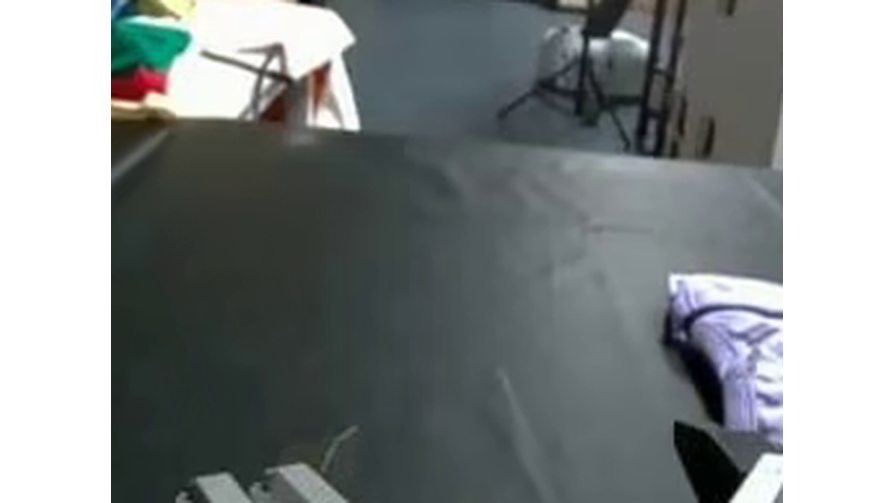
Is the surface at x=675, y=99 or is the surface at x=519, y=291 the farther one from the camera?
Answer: the surface at x=675, y=99
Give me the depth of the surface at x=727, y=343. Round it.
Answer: around 44 cm
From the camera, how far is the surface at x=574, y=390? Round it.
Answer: around 43 cm
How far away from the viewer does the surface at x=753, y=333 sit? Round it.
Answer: around 43 cm
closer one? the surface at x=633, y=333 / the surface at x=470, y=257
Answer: the surface at x=633, y=333
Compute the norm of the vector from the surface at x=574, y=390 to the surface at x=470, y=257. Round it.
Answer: around 15 cm
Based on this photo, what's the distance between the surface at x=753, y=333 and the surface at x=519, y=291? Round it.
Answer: around 15 cm
